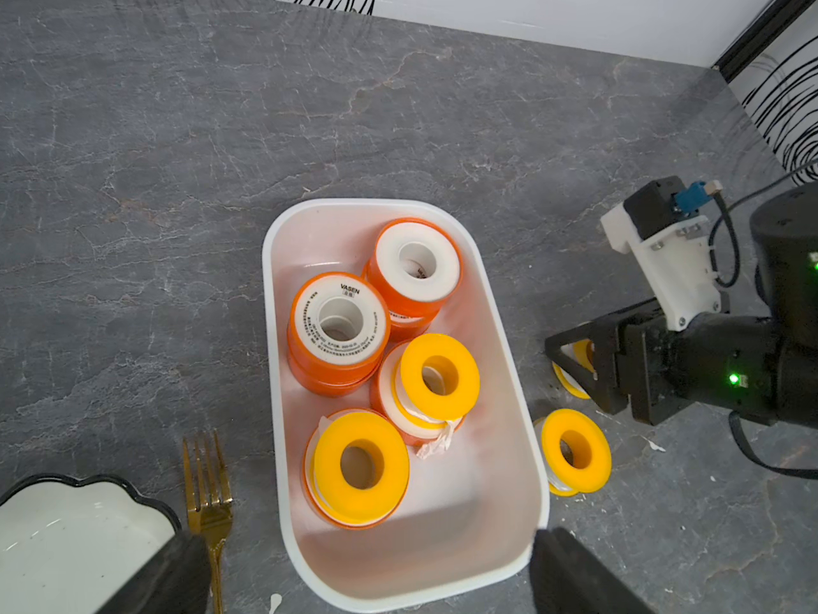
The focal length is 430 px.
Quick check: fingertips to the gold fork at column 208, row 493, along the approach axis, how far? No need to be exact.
13 centimeters forward.
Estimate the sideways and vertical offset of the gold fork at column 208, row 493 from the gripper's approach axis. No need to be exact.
10 centimeters left; 14 centimeters down.
